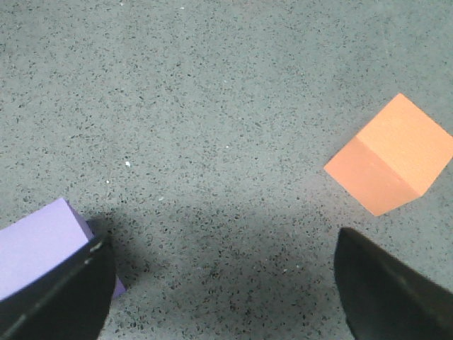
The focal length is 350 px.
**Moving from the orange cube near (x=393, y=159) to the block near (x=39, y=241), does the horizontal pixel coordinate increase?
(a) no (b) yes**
(a)

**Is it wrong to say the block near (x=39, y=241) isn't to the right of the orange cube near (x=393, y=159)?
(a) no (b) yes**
(a)

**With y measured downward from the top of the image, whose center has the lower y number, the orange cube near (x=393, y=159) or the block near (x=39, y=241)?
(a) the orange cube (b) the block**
(a)

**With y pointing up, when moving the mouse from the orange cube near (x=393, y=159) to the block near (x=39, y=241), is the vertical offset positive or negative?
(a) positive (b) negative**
(b)

